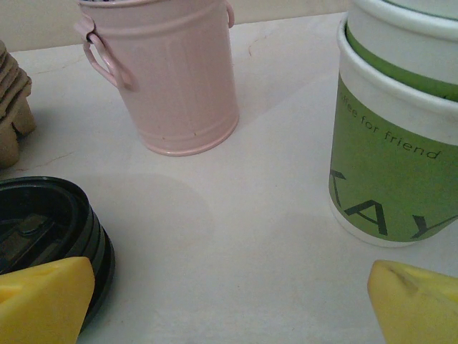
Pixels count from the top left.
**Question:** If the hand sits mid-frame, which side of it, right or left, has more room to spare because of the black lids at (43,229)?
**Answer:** right

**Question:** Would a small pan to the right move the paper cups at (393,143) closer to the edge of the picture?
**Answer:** no

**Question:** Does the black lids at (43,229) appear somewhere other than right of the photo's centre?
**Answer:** yes

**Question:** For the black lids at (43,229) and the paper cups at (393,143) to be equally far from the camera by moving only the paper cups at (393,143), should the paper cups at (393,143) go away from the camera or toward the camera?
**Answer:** away from the camera

